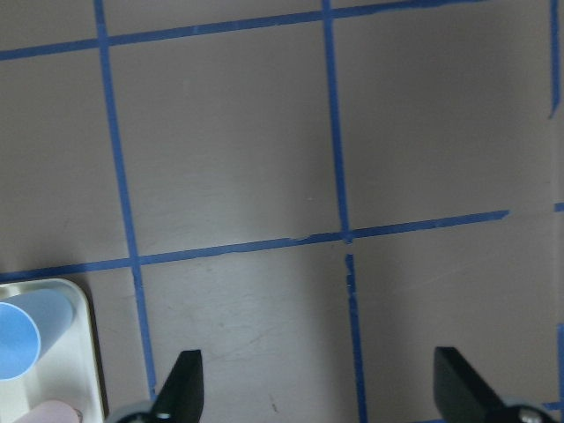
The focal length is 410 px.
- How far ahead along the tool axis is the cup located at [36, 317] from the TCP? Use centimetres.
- About 21.8 centimetres
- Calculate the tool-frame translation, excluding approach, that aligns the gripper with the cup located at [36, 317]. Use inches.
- Left 9.8 inches, down 2.6 inches
